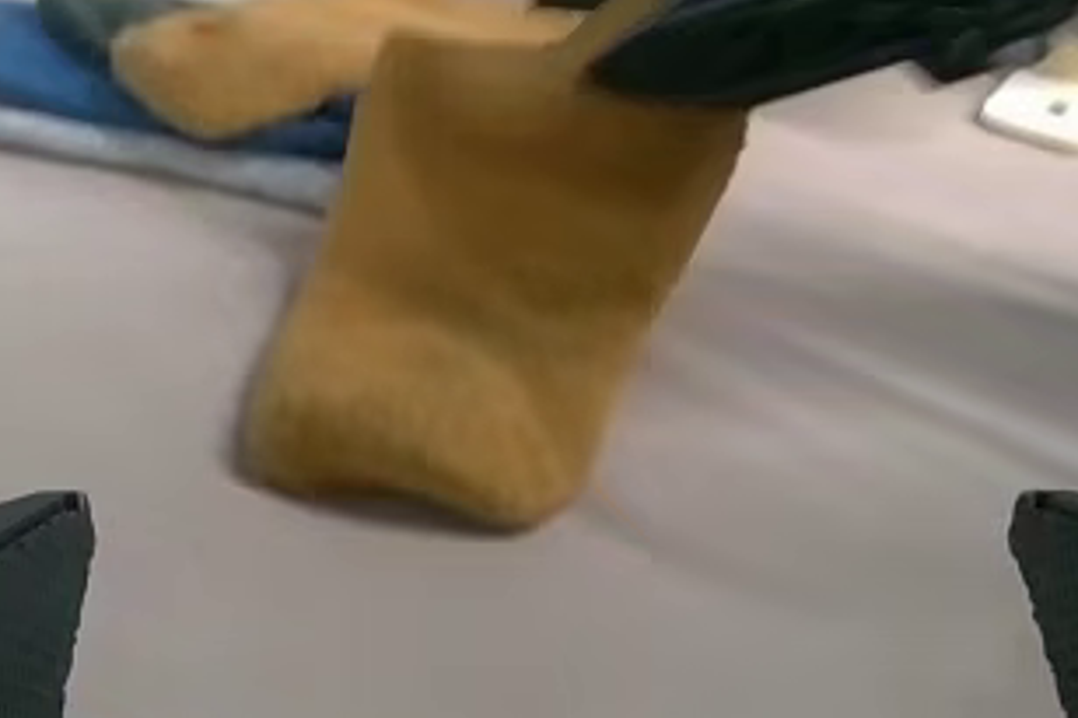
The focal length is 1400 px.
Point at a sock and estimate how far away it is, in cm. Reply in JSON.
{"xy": [523, 211], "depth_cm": 28.4}
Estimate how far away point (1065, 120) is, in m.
0.503
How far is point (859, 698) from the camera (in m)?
0.230
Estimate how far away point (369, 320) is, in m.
0.279
